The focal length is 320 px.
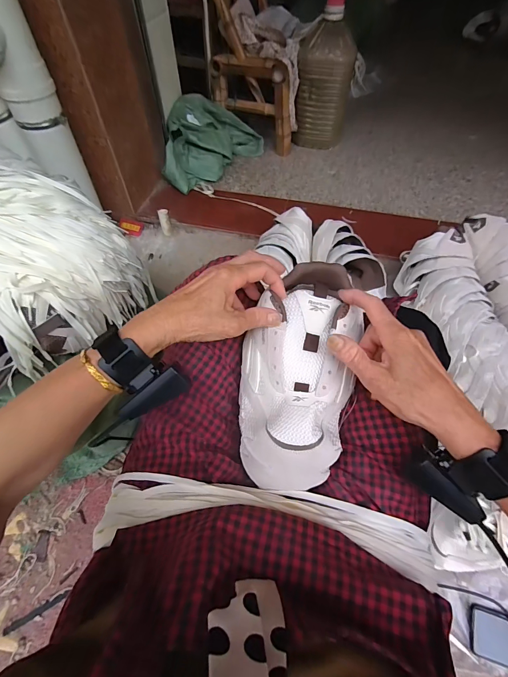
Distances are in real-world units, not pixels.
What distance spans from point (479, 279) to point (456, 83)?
146.4 centimetres

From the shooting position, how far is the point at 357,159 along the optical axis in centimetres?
122.7

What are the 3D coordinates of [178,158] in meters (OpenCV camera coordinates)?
(-0.258, -0.617, 1.109)

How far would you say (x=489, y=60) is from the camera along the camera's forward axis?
1740mm

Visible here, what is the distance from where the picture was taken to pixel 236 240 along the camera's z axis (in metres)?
1.014

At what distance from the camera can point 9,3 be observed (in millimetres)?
628

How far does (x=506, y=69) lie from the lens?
1.708 metres

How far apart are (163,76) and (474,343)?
48.80 inches

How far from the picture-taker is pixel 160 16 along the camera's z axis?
1001 millimetres

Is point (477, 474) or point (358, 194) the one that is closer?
point (477, 474)

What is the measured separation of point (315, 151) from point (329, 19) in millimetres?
375

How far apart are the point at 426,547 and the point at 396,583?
92 millimetres

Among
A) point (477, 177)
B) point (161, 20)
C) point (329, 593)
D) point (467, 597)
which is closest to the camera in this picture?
point (329, 593)

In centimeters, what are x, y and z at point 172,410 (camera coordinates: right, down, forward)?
(-9.6, 8.5, 38.1)

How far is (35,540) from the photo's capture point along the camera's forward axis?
689mm

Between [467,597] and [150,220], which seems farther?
[150,220]

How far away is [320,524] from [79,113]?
106.3 cm

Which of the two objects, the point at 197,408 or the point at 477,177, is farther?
the point at 477,177

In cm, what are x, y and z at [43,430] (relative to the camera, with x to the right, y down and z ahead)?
(-17.6, 7.7, 26.9)

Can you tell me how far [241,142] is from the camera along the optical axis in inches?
48.65

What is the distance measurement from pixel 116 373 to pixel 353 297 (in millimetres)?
247

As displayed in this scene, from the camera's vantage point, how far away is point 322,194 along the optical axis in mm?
1115

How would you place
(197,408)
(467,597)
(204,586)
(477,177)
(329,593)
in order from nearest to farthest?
(204,586)
(329,593)
(197,408)
(467,597)
(477,177)
